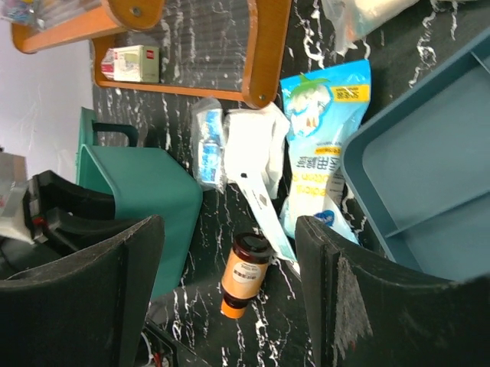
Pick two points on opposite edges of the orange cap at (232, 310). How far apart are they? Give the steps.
Physical span ≈ 2.7 cm
Opposite edges: (221, 306), (242, 314)
Span in the image = √((242 − 221)² + (314 − 306)²) = 22 px
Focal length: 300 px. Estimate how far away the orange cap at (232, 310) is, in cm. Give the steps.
Distance = focal length × physical span ÷ span in the image = 300 × 2.7 ÷ 22 = 36.8 cm
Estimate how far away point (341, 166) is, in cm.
23.5
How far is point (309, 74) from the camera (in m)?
0.267
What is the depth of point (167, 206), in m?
0.381
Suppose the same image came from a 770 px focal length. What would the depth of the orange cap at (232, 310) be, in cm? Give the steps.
Distance = focal length × physical span ÷ span in the image = 770 × 2.7 ÷ 22 = 94.5 cm
